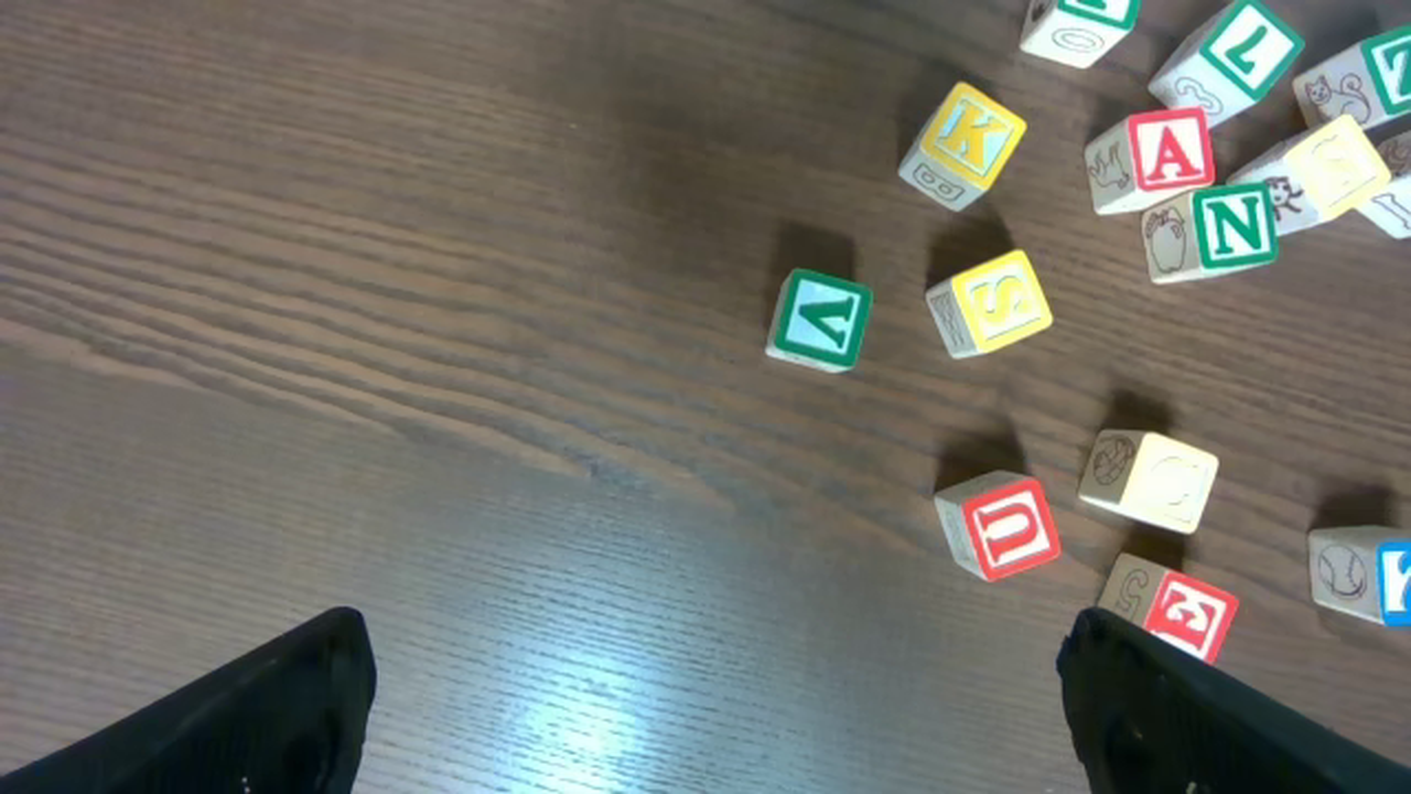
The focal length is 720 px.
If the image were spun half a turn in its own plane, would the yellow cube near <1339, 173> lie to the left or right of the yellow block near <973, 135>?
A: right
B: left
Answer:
B
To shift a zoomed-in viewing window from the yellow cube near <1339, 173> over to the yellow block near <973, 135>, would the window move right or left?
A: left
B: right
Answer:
A
